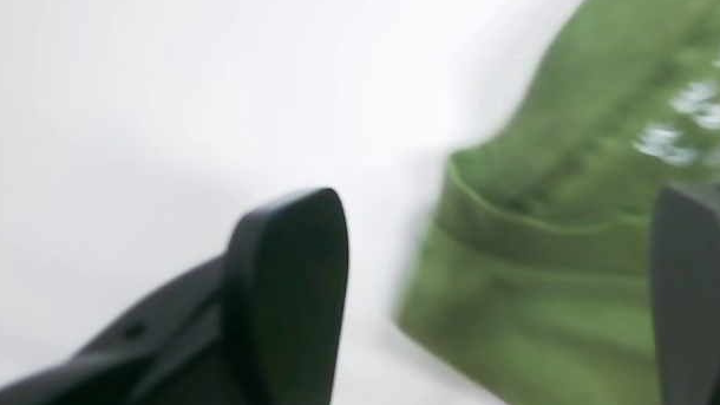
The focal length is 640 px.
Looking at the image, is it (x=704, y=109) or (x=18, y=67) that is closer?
(x=704, y=109)

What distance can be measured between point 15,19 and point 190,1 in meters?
0.127

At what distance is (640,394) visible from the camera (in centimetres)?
20.1

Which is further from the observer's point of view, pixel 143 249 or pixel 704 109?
pixel 143 249

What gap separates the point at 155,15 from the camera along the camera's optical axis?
335mm

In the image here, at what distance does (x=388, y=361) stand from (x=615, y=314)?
0.308 ft

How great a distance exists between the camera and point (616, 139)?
0.207 m

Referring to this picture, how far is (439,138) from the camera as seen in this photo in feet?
0.806

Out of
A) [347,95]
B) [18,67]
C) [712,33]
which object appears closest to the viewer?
[712,33]

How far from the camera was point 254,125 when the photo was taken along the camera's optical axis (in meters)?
0.299

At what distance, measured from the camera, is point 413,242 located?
252 mm

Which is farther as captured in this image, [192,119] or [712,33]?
[192,119]

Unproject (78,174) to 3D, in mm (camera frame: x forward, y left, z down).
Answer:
(367, 136, -12)

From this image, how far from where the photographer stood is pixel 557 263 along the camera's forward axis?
0.724 feet

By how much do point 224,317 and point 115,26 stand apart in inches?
11.72

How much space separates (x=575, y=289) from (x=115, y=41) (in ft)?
0.831

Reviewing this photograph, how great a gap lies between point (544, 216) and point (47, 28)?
11.21 inches

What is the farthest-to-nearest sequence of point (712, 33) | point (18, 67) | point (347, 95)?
point (18, 67) → point (347, 95) → point (712, 33)

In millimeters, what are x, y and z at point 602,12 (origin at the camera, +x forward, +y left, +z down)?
(208, -81, -64)

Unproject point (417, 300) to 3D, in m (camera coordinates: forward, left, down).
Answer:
(0.251, -0.023, 0.038)

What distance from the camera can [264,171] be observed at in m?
0.296

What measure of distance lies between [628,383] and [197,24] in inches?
9.49

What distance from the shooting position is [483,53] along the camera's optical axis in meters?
0.236
